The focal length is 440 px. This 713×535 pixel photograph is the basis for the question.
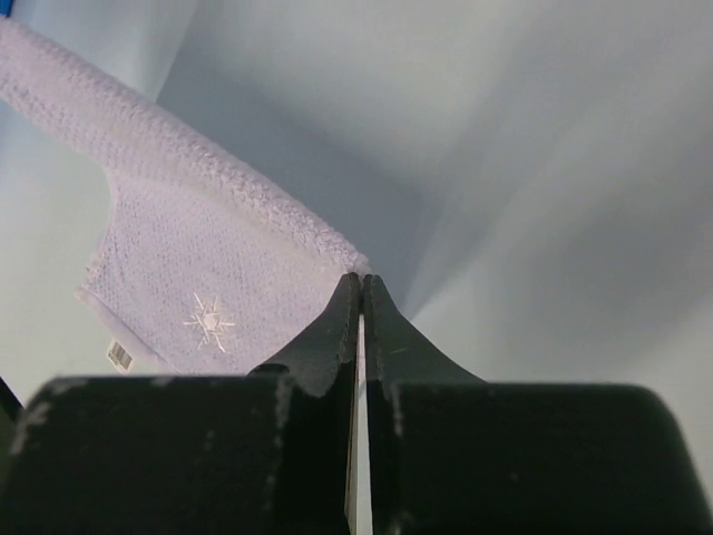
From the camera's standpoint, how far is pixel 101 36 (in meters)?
0.378

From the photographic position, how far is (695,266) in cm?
20.6

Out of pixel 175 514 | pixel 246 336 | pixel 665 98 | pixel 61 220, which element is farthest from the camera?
pixel 61 220

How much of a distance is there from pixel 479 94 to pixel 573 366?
0.519 ft

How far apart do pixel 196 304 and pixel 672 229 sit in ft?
0.963

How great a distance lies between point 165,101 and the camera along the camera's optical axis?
1.133 feet

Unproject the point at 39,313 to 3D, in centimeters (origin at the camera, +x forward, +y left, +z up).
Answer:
(40.5, 29.7, -4.0)

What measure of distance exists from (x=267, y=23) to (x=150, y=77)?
115mm

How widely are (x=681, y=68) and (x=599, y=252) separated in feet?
0.313

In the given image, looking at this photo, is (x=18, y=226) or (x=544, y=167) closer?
(x=544, y=167)

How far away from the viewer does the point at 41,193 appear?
1.331 feet

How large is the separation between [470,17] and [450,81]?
38mm

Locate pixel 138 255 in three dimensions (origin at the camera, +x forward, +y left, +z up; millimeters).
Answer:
(338, 171, 11)

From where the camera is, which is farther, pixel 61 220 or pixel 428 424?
pixel 61 220

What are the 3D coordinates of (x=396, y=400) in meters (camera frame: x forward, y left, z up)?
(0.039, -0.003, -0.012)

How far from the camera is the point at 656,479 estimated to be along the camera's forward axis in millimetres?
34

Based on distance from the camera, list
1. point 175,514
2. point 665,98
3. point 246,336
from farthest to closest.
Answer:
1. point 246,336
2. point 665,98
3. point 175,514

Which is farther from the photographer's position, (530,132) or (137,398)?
(530,132)

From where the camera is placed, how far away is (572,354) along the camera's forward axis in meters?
0.226

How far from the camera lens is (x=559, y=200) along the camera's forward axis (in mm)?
231

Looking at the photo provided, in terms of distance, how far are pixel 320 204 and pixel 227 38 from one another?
5.96 inches

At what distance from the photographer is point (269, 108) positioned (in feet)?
1.002

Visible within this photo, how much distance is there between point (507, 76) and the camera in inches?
9.56
